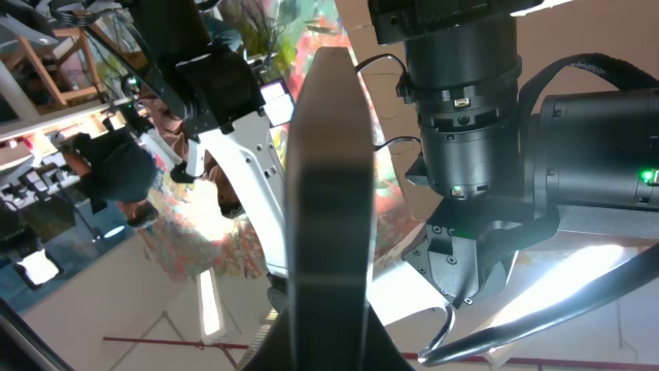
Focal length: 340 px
Operator: What's the distance to the point at x=224, y=344 from the camera position? Reply in plain English.
Robot: Depth: 345 cm.
Operator: What's the distance to the point at x=500, y=89 from the camera position? Reply in plain English.
Robot: Depth: 17 cm.
Operator: What's the distance to the point at x=564, y=98 from the camera position? Reply in plain English.
Robot: Depth: 17 cm.
Operator: What's the distance to the point at x=35, y=61 from the camera position? Reply in plain English.
Robot: Depth: 154 cm.
